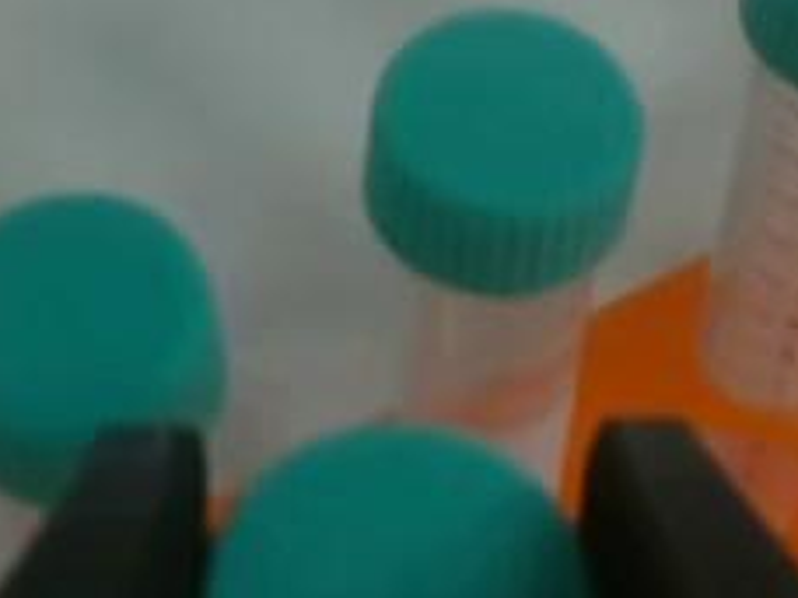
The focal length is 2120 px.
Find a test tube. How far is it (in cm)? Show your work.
Location: (509, 127)
Opposite edges: (366, 203), (596, 263)
Apparent size = √((596 - 366)² + (263 - 203)²) = 238 px
True size ≈ 1.8 cm
Distance = focal length × true size / apparent size = 2120 × 1.8 / 238 = 16.0 cm
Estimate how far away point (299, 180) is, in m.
0.31
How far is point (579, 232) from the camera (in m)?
0.15
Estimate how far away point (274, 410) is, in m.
0.28
